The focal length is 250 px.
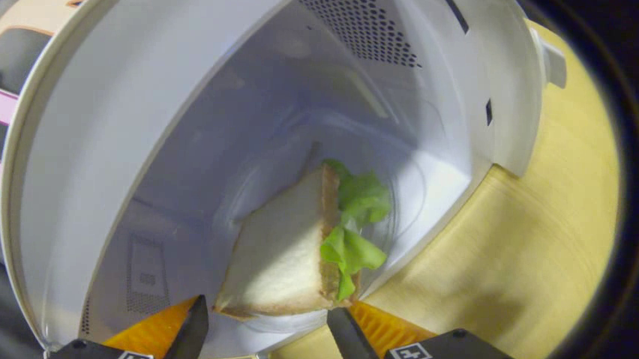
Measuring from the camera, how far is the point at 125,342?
0.053m

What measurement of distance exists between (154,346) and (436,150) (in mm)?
221

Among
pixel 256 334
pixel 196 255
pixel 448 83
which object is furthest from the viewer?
pixel 196 255

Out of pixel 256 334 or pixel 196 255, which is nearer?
pixel 256 334

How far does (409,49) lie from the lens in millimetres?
94

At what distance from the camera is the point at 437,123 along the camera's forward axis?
140mm

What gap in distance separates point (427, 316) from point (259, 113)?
0.989 ft

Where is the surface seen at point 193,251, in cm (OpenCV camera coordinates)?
(-14.3, 9.5, 23.7)

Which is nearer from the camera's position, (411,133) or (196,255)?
(411,133)

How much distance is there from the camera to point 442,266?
0.179 meters

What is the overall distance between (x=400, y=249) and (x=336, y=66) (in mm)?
161

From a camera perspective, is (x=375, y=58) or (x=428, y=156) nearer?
(x=375, y=58)

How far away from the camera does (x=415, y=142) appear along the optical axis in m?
0.184

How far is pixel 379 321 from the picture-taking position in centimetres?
10.0

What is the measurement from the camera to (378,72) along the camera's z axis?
0.450 feet

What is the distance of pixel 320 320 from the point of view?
170mm

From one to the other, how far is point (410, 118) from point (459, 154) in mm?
45

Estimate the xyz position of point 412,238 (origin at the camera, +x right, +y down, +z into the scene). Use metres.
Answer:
(0.071, 0.047, 0.165)

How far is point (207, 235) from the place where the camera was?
260 millimetres

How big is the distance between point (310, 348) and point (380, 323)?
0.510 feet

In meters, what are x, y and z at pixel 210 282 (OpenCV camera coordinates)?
(-0.112, 0.126, 0.214)

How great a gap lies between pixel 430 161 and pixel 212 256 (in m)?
0.249

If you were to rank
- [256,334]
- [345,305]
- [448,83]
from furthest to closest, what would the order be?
[256,334]
[345,305]
[448,83]
